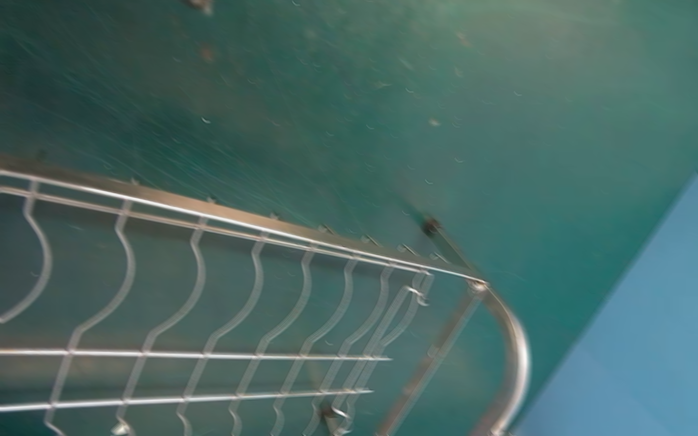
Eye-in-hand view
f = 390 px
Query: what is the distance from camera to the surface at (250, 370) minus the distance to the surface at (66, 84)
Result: 141 millimeters
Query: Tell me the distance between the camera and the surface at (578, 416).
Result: 639 millimeters
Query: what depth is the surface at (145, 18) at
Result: 210 millimeters
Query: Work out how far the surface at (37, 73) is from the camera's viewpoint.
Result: 209 millimeters
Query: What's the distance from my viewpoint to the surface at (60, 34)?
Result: 204 millimeters
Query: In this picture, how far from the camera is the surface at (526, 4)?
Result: 278 millimeters
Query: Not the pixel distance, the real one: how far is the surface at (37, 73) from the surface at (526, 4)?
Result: 308 millimeters
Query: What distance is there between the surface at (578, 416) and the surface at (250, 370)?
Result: 597 millimeters
